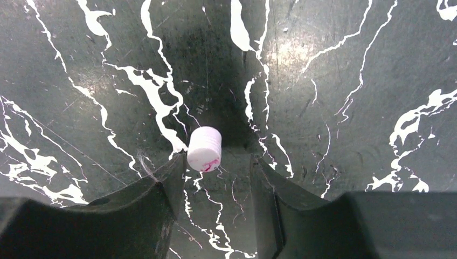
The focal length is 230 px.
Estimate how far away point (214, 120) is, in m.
0.145
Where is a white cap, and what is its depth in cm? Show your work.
Location: (205, 149)
Edges: (204, 126), (204, 171)
Size in the image = 171 - 126 = 45 px
Actual size ≈ 2.8 cm
Depth = focal length × actual size / size in the image = 230 × 2.8 / 45 = 14.3 cm
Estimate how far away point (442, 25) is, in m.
0.117
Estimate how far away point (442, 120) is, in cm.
15.0
